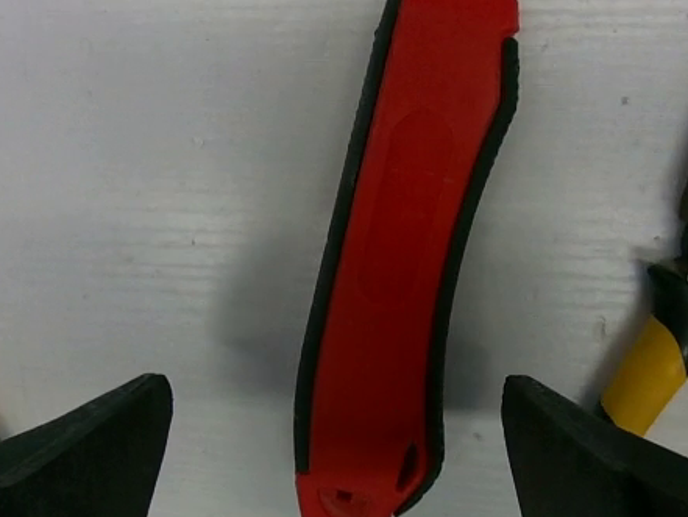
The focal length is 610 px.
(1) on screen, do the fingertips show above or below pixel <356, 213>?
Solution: Below.
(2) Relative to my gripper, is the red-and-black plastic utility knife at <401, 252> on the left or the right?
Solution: Right.
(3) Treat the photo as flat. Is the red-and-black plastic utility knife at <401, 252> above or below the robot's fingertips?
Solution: Above.
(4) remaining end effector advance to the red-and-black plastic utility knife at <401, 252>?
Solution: 0.015 meters.
